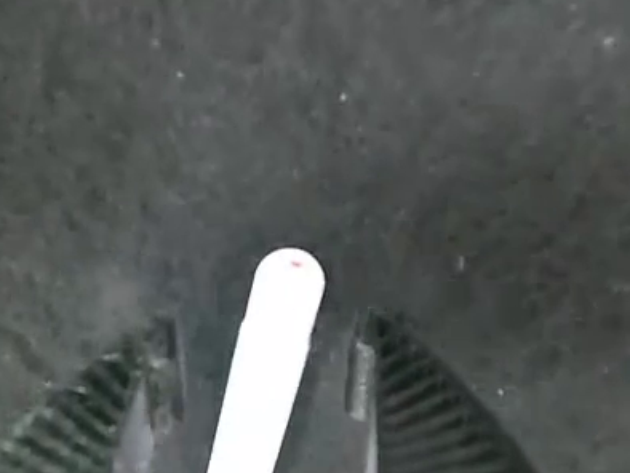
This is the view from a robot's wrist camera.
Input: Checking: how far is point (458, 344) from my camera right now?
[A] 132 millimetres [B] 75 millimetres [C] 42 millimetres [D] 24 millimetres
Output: A
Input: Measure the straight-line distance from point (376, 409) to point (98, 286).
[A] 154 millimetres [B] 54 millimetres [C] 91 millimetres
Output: B
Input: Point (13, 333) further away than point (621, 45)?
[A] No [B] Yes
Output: B
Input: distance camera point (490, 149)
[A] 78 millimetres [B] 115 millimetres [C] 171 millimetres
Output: B
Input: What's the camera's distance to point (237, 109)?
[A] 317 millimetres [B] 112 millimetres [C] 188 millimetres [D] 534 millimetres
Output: B
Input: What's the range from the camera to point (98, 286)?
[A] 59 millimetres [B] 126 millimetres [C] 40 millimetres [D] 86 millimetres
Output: B
